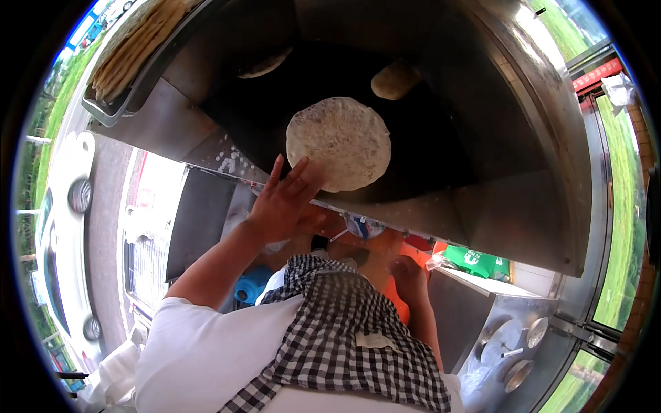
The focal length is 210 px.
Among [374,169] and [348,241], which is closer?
[374,169]

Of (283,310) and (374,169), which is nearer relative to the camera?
(283,310)

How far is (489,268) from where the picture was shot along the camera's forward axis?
1.224 meters

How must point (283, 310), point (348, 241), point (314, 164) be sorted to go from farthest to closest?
point (348, 241) > point (314, 164) > point (283, 310)

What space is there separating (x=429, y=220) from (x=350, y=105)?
0.316 m

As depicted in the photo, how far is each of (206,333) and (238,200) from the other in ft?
2.787

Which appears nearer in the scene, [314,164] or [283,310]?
[283,310]

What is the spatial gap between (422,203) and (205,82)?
0.535 meters

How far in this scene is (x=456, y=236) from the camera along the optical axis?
474mm

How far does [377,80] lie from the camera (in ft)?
1.321

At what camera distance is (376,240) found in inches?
46.46

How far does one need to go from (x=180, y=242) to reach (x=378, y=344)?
2.225 ft

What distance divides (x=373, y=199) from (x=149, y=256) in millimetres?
865

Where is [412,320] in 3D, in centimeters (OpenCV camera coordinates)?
(16.6, 23.0, 42.0)

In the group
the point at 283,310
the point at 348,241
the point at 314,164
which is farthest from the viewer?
the point at 348,241

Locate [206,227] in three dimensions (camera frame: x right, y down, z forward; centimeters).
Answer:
(-51.4, 3.4, 70.8)

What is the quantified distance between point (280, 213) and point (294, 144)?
0.157m

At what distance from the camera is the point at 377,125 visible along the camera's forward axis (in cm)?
41.5

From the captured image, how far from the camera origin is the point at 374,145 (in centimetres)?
41.5

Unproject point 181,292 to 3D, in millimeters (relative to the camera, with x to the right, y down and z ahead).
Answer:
(-265, 124, 267)

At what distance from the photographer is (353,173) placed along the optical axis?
16.39 inches

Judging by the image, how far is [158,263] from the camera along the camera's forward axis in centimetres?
59.4

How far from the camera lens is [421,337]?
38.7 cm
